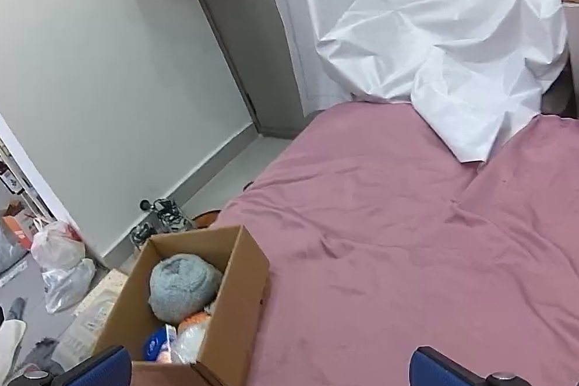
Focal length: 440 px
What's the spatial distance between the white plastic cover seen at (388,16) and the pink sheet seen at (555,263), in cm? Estimated: 67.2 cm.
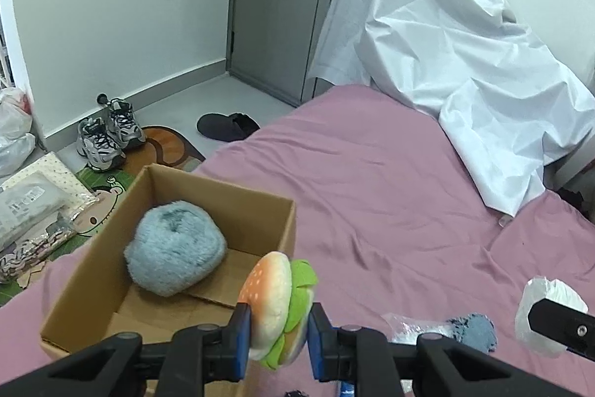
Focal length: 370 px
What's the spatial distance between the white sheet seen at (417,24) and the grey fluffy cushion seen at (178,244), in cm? Estimated: 67.0 cm.
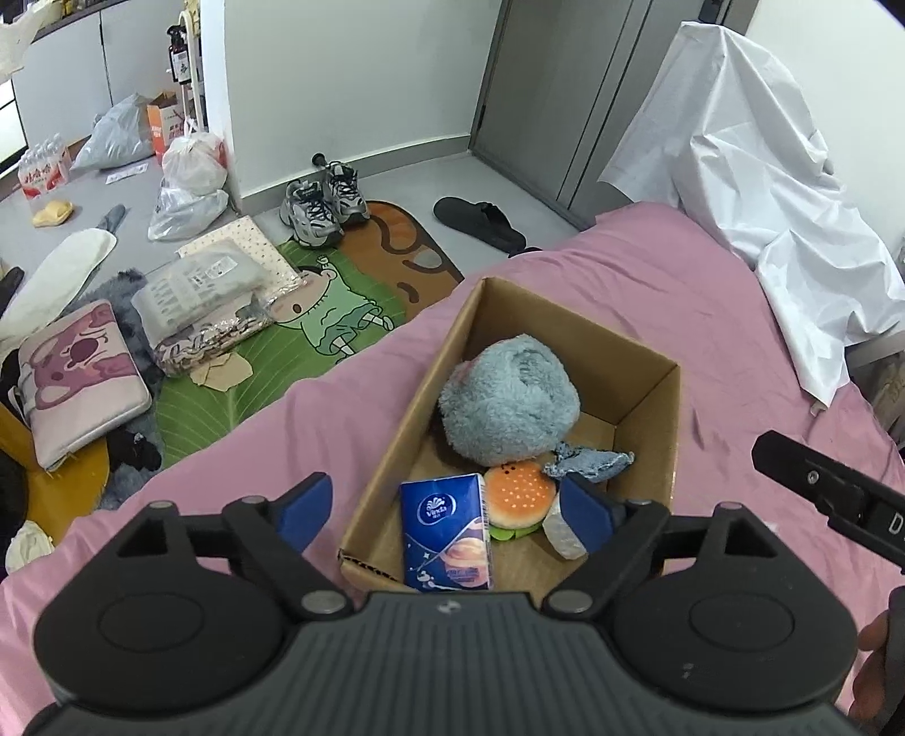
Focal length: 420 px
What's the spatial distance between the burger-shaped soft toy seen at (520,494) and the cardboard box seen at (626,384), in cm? Estimated: 11.4 cm.
